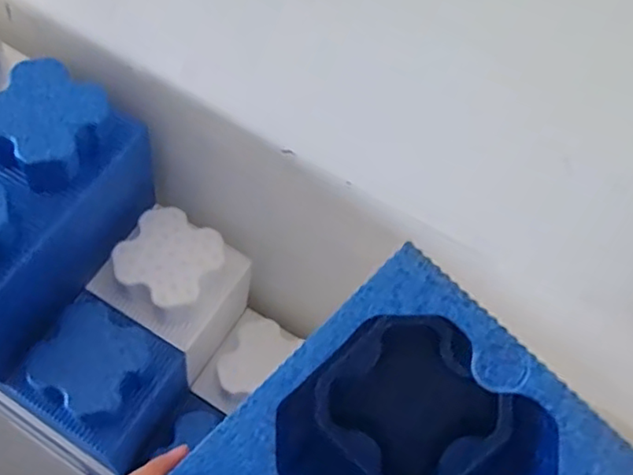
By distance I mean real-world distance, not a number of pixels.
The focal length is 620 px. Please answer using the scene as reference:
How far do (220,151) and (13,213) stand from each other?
0.24 m

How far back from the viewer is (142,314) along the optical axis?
691mm

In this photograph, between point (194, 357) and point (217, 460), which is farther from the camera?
point (194, 357)

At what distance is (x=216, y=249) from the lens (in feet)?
2.42

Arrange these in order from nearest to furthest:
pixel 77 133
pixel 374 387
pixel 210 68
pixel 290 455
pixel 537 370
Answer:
pixel 537 370 < pixel 290 455 < pixel 374 387 < pixel 77 133 < pixel 210 68

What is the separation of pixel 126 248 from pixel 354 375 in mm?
356

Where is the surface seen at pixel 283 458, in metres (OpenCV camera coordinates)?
(-0.021, 0.137, 0.374)

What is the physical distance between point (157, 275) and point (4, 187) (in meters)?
0.21

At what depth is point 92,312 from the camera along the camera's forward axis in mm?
656

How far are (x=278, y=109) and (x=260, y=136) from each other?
3.4 cm

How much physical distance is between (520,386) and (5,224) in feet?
1.52

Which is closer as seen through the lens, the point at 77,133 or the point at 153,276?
the point at 77,133

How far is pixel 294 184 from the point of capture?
716 mm

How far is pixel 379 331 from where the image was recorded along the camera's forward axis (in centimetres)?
45.9

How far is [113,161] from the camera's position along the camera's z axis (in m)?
0.65

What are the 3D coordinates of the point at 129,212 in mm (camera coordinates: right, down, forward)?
(-229, -31, 735)

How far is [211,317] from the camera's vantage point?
2.399 feet

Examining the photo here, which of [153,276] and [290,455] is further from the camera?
[153,276]

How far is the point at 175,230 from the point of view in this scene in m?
0.73

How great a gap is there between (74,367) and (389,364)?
0.35 m

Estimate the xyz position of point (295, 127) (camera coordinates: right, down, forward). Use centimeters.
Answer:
(-2.7, -11.7, 69.5)

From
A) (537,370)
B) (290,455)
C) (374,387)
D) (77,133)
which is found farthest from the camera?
(77,133)

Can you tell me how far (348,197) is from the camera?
72.1 cm
